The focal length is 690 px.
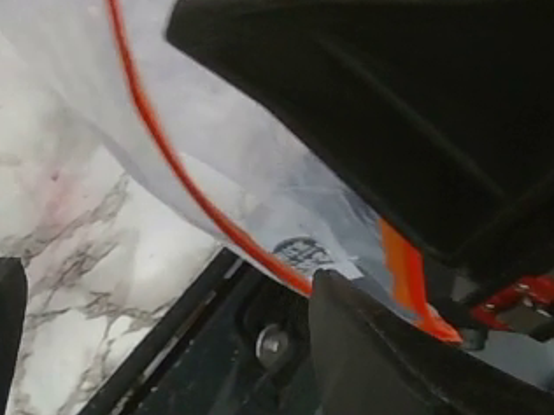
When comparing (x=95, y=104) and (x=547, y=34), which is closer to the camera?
(x=547, y=34)

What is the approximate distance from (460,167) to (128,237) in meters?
0.26

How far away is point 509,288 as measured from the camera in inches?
5.19

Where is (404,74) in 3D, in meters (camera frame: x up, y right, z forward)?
(0.025, 0.023, 0.131)

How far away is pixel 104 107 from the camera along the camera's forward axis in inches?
13.88

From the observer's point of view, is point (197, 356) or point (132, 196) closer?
point (132, 196)

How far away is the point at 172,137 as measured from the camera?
0.39 meters

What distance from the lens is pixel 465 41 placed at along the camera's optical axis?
0.396ft

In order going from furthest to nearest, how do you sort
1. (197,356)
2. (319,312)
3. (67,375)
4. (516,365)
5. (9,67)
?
(516,365), (197,356), (67,375), (9,67), (319,312)

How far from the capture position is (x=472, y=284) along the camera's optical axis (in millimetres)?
140

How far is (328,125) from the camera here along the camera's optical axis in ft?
0.48

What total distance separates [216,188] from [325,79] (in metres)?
0.28

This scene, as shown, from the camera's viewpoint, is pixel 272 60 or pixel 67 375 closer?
pixel 272 60

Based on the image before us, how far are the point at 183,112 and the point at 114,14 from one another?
0.230ft

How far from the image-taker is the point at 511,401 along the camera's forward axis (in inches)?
3.18

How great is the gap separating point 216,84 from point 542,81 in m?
0.31

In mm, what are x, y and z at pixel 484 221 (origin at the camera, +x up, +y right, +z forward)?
(-3, 38, 134)

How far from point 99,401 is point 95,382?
11 millimetres

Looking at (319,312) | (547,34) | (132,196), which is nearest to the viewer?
(547,34)

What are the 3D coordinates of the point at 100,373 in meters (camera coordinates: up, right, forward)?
(-0.089, -0.094, 0.358)

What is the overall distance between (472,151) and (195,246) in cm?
29.1

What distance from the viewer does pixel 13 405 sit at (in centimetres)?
31.7

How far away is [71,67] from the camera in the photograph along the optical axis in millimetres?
336
